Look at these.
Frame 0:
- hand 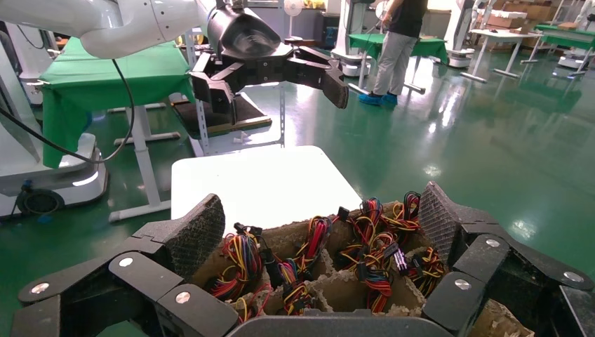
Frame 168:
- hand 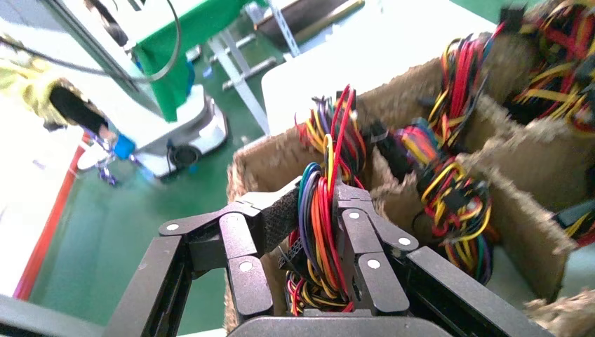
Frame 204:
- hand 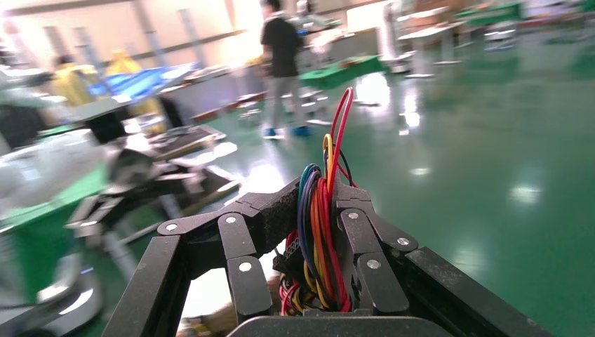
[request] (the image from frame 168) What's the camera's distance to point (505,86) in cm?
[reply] 26.7 centimeters
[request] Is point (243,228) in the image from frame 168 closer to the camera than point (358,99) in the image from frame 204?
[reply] Yes
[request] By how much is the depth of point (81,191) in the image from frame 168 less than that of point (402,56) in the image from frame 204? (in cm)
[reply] 254.4 centimeters
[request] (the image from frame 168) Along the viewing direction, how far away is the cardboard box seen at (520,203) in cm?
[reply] 19.3 centimeters
